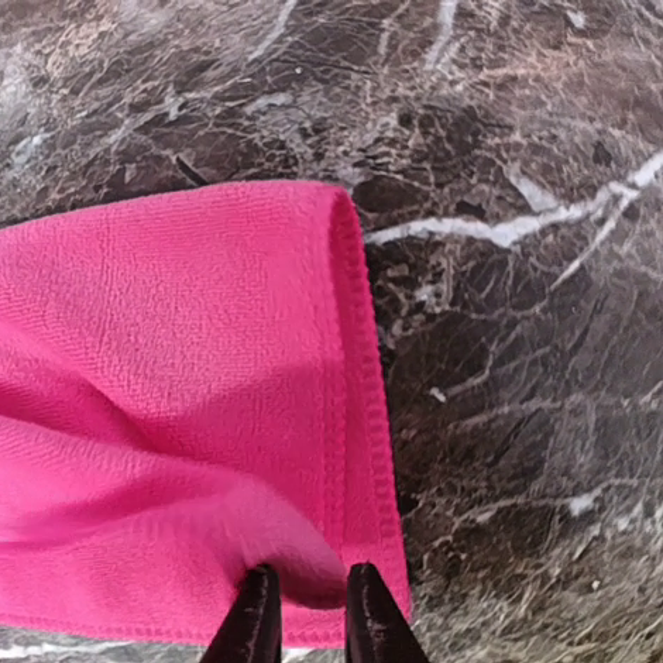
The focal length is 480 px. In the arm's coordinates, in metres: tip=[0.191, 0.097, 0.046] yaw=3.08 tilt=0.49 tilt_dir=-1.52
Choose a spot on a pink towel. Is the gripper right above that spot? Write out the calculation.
Pink towel: pixel (129, 394)
Spot straight below the gripper: (316, 564)
Gap right in the image ~ -0.052 m
Gap up in the image ~ 0.039 m
Image right, in the arm's axes = (cos(yaw), sin(yaw)) = (cos(3.08), sin(3.08)) = (-0.998, 0.062)
Image up, in the arm's axes = (-sin(yaw), cos(yaw)) = (-0.062, -0.998)
Move = gap right * image right + gap up * image up = -0.052 * (-0.998, 0.062) + 0.039 * (-0.062, -0.998) = (0.049, -0.042) m
New position = tip + move = (0.191, 0.097) + (0.049, -0.042) = (0.240, 0.055) m
Length of the move = sqrt(0.049**2 + (-0.042)**2) = 0.065 m
Lined up (within 0.02 m)? 0.065 >= 0.02, so no
